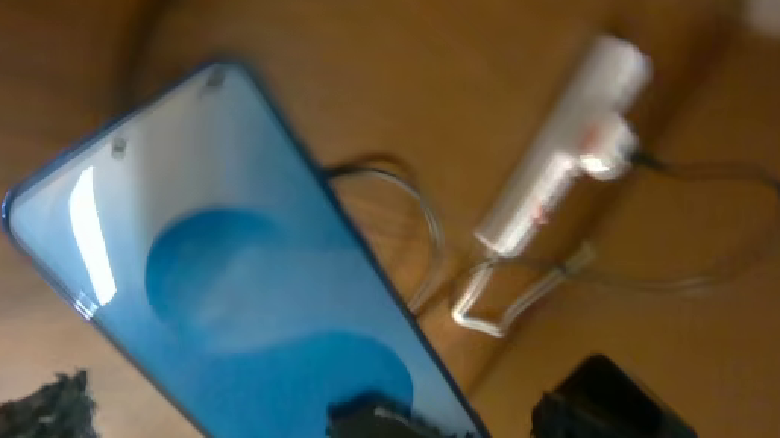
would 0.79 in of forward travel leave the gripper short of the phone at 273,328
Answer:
Yes
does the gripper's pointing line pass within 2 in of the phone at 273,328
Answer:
Yes
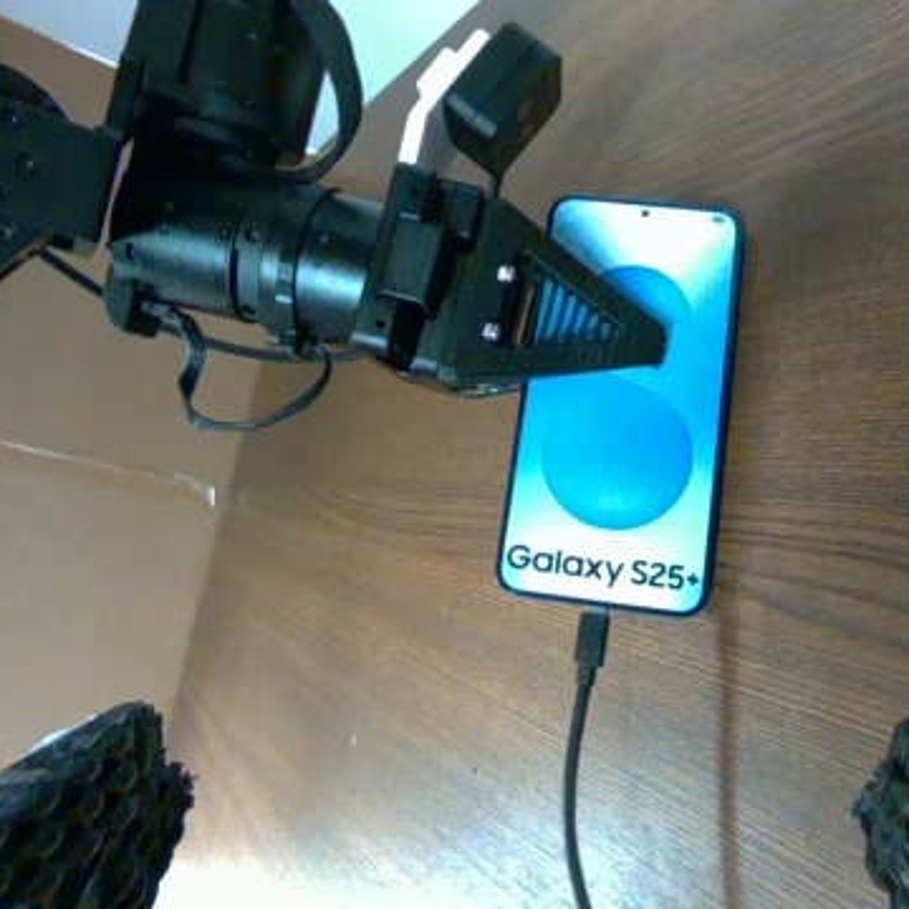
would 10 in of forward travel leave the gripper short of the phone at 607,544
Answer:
No
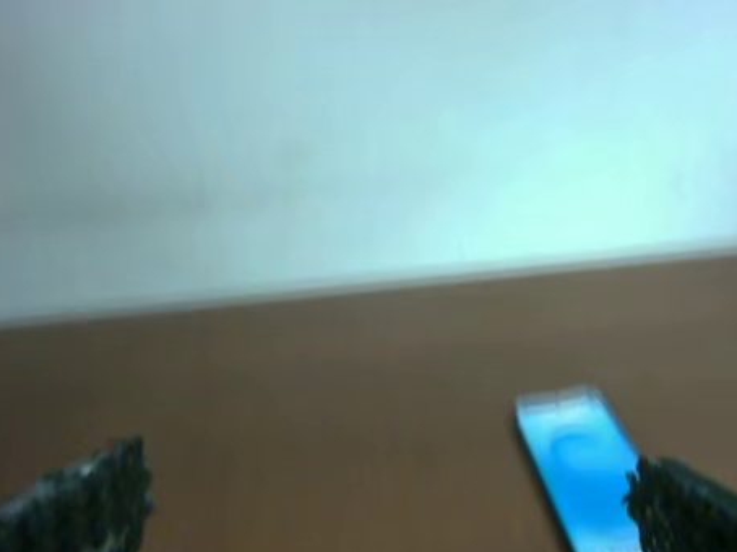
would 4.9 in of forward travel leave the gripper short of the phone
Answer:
Yes
